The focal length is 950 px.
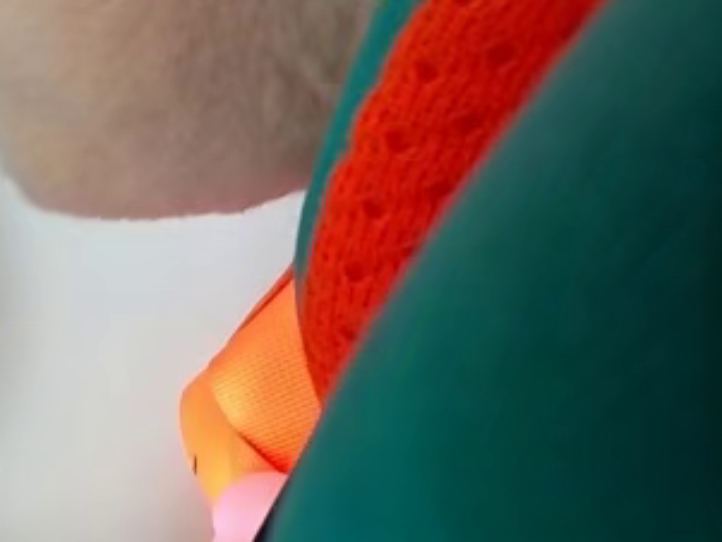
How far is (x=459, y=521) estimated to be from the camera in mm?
64

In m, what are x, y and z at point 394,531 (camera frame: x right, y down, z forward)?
(0.002, 0.018, 0.066)

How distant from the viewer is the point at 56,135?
3.71 inches

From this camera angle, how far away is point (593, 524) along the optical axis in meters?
0.061

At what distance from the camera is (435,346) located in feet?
0.211

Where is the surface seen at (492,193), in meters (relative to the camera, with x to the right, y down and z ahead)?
(0.009, -0.005, 0.063)

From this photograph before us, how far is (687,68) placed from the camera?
0.055 m

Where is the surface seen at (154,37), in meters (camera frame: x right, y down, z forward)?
(-0.019, -0.021, 0.087)

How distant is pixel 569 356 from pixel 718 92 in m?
0.018

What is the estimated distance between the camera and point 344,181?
77 mm

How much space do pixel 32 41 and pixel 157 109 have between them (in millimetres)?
13

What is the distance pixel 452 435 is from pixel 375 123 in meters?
0.025

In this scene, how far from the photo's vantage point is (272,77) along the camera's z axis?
0.090 meters

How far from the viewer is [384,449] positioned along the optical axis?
67mm

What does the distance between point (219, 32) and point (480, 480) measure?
1.89 inches

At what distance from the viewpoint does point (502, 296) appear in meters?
0.061

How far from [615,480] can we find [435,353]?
0.047 ft

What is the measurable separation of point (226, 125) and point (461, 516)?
46 millimetres
